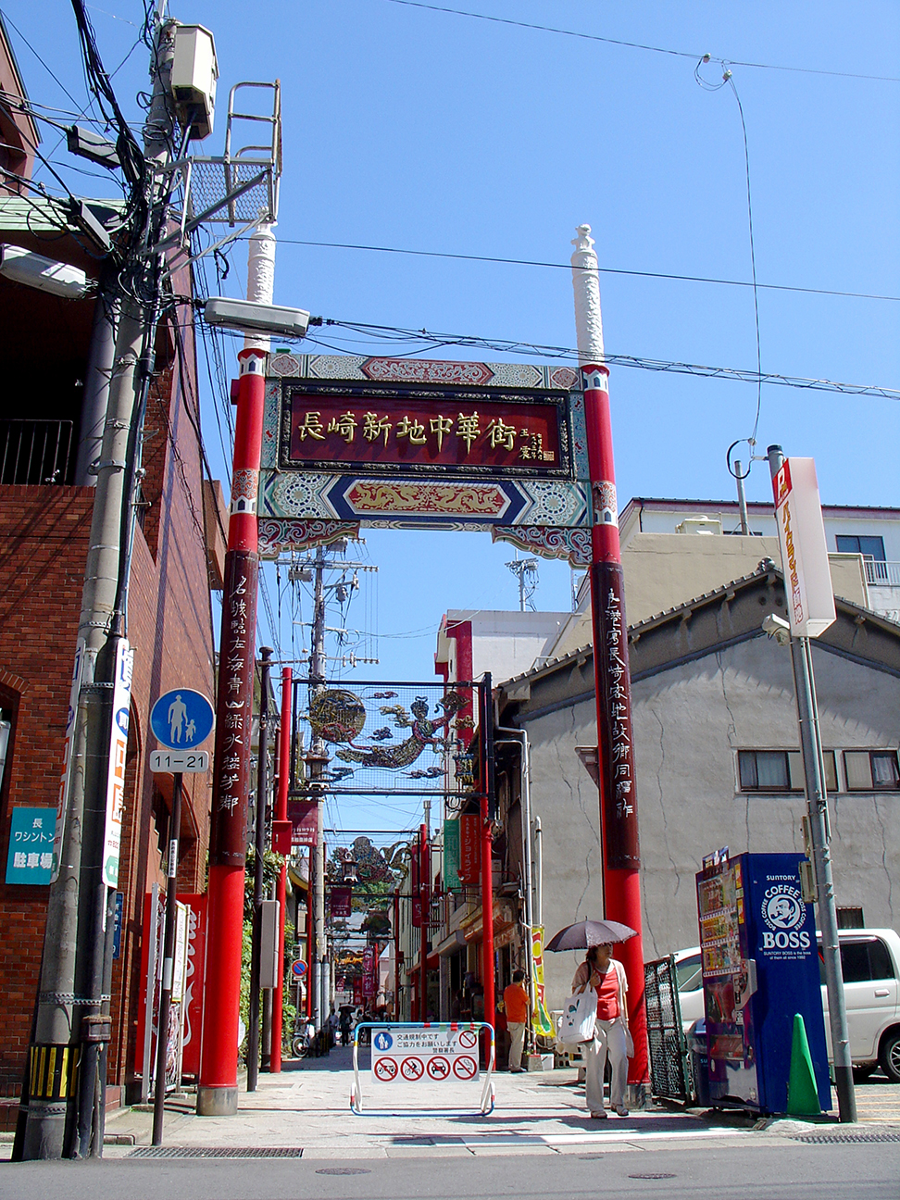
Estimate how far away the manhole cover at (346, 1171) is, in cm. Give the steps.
Edge pixels: (316, 1172), (369, 1171)
Real span ~ 36.8 cm
Apparent span = sqrt((369 - 316)**2 + (1172 - 1171)**2) = 53 px
Focal length ~ 1100 px
Distance = focal length * real span / apparent span = 1100 * 36.8 / 53 = 763.8 cm
